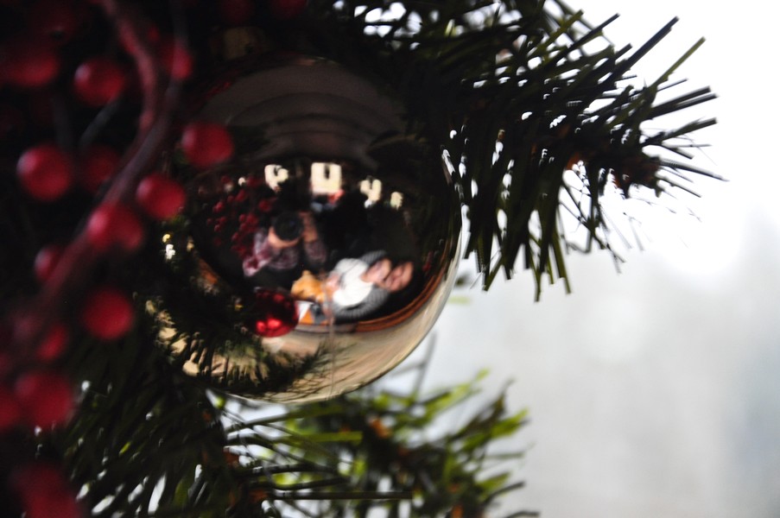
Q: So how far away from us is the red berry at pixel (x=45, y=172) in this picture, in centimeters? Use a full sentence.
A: The camera sees the red berry at pixel (x=45, y=172) at a depth of 18.8 cm.
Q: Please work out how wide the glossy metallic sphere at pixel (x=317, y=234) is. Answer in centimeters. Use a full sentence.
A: The glossy metallic sphere at pixel (x=317, y=234) measures 7.2 cm across.
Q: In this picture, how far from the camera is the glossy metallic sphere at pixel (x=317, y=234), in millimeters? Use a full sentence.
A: Relative to the camera, the glossy metallic sphere at pixel (x=317, y=234) sits at a depth of 225 mm.
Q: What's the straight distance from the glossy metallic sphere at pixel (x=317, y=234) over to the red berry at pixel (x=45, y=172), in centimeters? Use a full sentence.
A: From the glossy metallic sphere at pixel (x=317, y=234) to the red berry at pixel (x=45, y=172) it is 5.9 cm.
